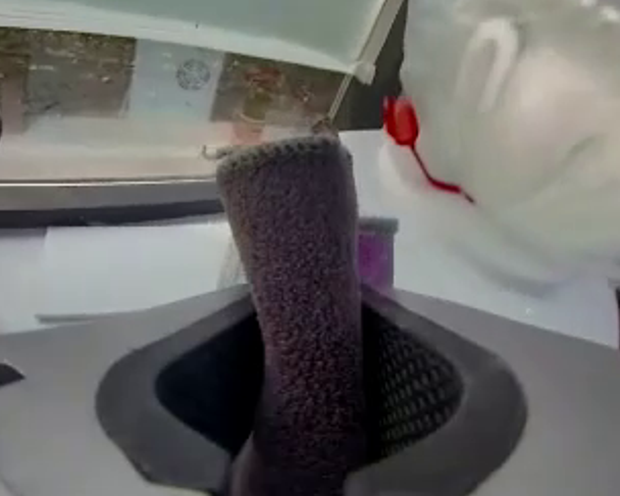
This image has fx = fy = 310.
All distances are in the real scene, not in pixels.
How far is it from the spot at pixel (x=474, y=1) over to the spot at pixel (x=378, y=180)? 131 mm
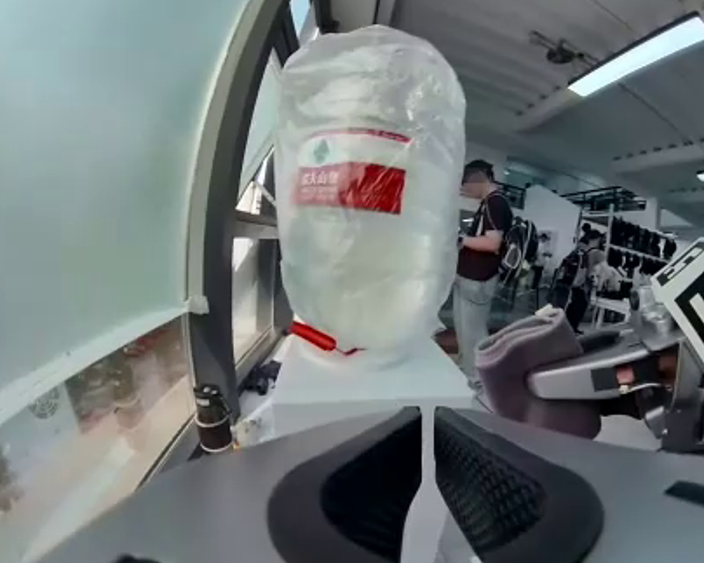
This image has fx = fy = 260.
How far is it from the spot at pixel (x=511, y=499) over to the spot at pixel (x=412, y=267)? 294 mm
